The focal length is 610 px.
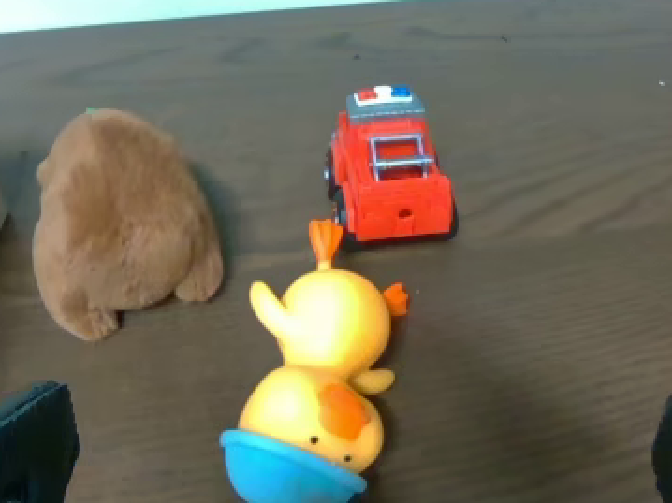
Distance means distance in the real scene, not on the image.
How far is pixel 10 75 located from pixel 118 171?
0.997 feet

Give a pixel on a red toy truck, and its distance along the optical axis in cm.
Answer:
(390,178), 30.2 cm

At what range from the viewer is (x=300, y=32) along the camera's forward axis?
53.9cm

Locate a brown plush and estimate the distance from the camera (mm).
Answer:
[122,244], 280 mm

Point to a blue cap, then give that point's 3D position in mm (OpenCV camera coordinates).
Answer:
[294, 475], at (-13, 75, 208)

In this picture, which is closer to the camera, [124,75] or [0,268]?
[0,268]

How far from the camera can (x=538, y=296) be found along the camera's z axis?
0.311 metres

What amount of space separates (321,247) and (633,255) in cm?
17.5

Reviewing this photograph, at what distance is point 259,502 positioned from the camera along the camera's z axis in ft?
0.708

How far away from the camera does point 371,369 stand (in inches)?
11.04

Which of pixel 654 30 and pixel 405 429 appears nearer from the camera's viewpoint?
pixel 405 429

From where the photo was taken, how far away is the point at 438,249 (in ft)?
1.106

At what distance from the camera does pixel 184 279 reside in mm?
310

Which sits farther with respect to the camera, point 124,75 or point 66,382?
point 124,75

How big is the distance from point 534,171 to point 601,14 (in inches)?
10.73

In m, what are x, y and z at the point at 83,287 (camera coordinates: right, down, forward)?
(-0.116, 0.016, 0.284)

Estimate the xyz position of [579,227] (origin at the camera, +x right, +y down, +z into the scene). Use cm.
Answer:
(14.1, -1.4, 34.5)

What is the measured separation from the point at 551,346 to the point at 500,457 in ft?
0.211

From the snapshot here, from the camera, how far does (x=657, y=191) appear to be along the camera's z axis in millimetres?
366

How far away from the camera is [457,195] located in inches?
14.57
